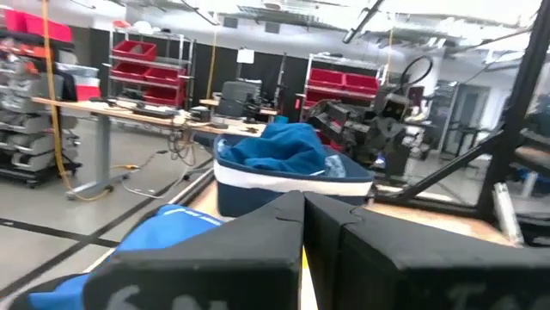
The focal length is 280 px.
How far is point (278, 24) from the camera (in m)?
4.796
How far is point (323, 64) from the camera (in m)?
4.494
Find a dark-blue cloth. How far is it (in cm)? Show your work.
Pixel: (287, 150)
Endpoints: (240, 141), (324, 151)
Size in pixels = sqrt((324 - 240)^2 + (151 - 141)^2) = 85 px
Physical size ≈ 16.1 cm
Distance from the camera = focal length * physical size / size in pixels = 280 * 16.1 / 85 = 53.0 cm
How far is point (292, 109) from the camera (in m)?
4.502
